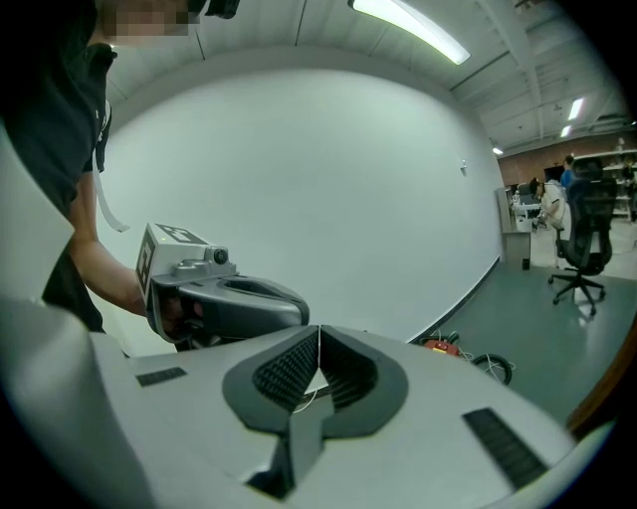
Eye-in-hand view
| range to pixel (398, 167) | 0.816 meters |
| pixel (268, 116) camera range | 0.618 meters |
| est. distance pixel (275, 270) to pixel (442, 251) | 1.179 meters |
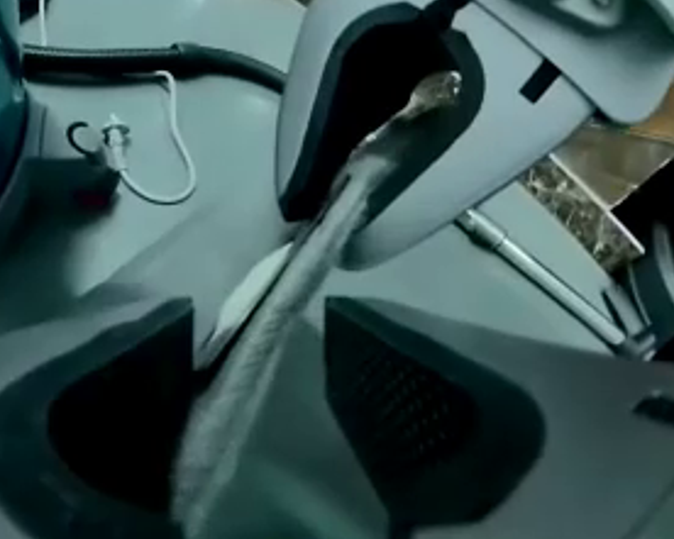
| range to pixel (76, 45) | 0.397 meters |
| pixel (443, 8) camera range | 0.099 meters |
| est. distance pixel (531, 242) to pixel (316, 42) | 0.712 meters |
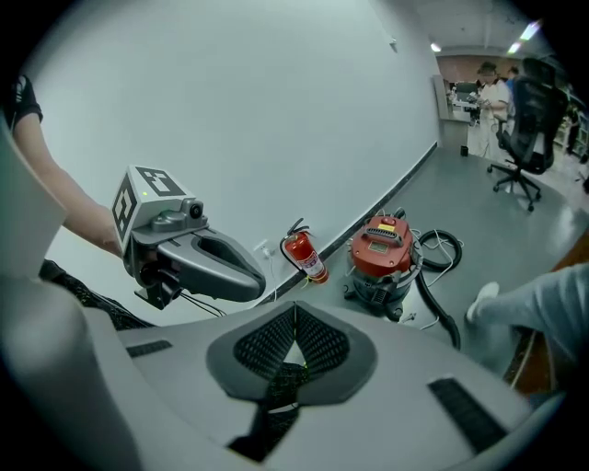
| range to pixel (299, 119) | 0.518 meters |
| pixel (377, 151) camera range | 0.801 meters |
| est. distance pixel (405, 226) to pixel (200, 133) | 0.839 meters |
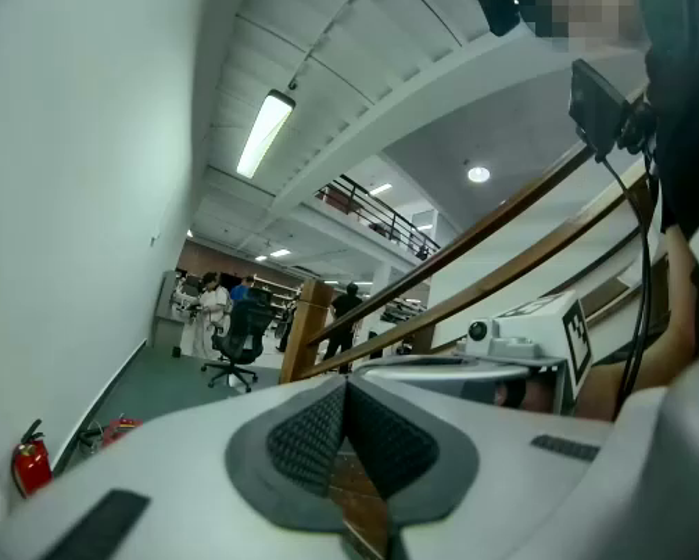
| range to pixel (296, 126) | 1.608 meters |
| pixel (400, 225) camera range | 4.786 meters |
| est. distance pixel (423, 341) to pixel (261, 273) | 5.064 meters |
